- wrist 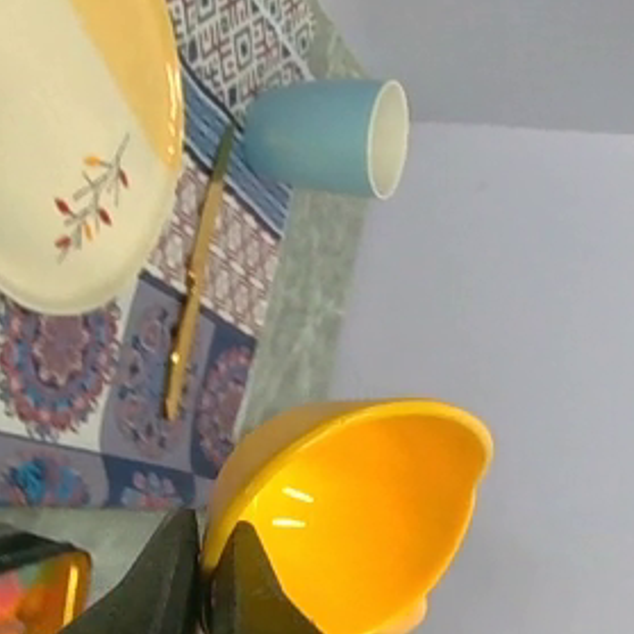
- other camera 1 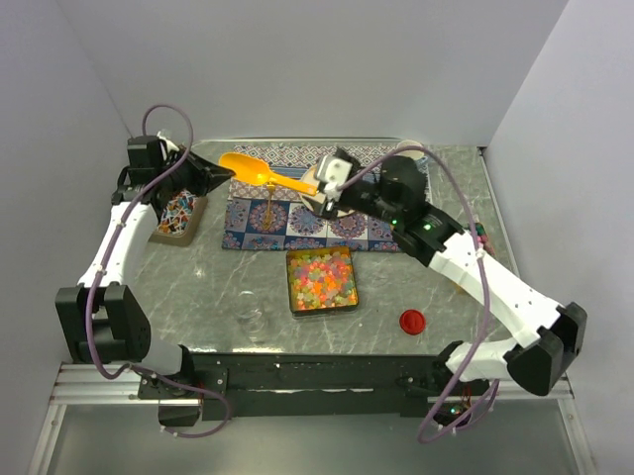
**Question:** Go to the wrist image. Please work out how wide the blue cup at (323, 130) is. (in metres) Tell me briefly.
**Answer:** 0.076 meters wide.

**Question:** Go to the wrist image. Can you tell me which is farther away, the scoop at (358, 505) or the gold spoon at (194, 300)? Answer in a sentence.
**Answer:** I think the gold spoon.

